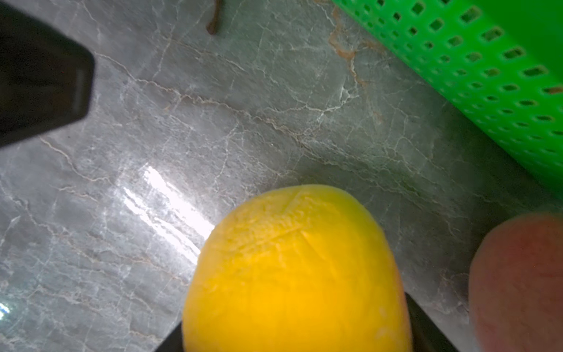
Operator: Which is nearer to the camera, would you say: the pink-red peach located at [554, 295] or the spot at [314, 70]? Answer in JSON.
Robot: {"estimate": "pink-red peach located at [554, 295]"}
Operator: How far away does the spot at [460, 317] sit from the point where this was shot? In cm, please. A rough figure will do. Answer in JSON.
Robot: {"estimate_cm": 13}
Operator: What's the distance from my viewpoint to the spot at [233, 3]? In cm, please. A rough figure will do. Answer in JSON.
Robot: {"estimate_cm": 13}
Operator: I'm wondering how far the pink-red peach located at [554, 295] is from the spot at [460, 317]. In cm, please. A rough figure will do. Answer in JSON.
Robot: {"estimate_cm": 7}
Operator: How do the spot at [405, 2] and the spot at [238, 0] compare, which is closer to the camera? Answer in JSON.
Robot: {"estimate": "spot at [405, 2]"}
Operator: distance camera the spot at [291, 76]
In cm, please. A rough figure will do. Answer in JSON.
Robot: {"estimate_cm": 13}
